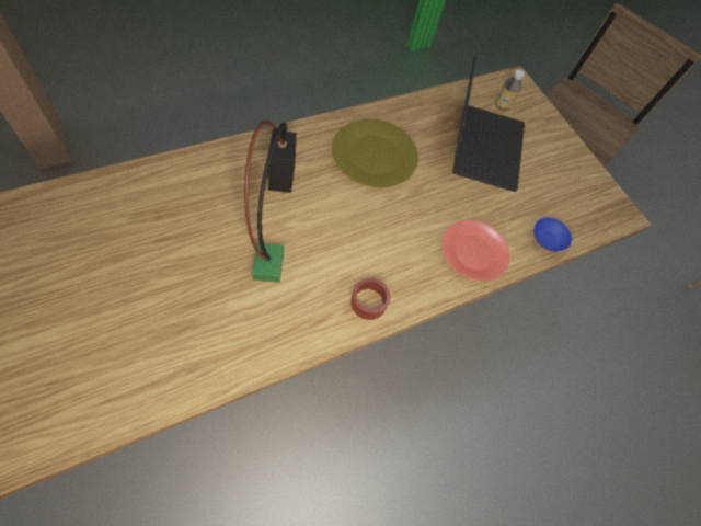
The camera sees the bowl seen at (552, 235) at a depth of 1.41 m.
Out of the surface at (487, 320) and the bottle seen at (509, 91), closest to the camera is the bottle seen at (509, 91).
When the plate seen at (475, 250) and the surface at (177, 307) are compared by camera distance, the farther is the plate seen at (475, 250).
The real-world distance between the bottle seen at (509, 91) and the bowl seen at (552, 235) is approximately 0.51 m.
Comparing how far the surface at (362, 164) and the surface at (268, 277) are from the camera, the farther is the surface at (362, 164).
